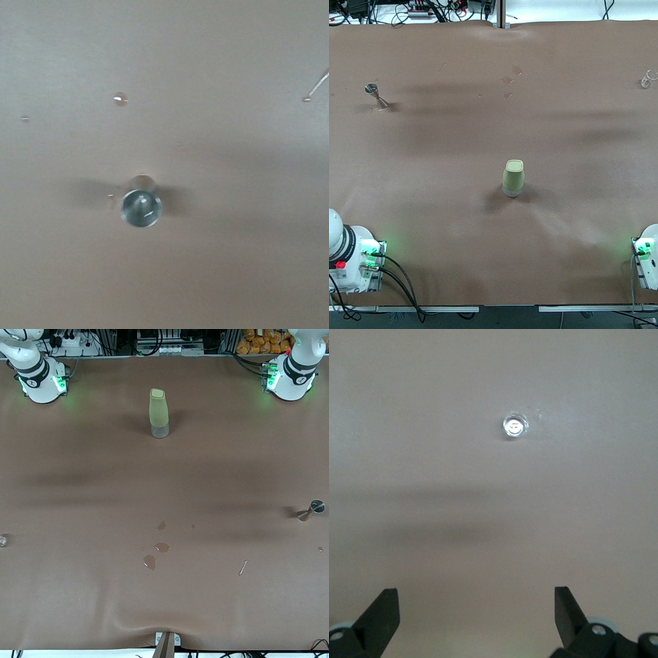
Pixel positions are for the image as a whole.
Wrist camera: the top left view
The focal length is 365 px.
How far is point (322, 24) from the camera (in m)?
0.510
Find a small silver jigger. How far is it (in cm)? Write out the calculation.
Pixel: (141, 205)
Opposite edges: (122, 201), (160, 201)
Size in pixels = 160 - 122 = 38 px
Real size ~ 4.6 cm
Depth = focal length * real size / size in pixels = 365 * 4.6 / 38 = 44.2 cm
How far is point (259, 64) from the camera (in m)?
0.516
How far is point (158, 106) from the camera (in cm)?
51.7
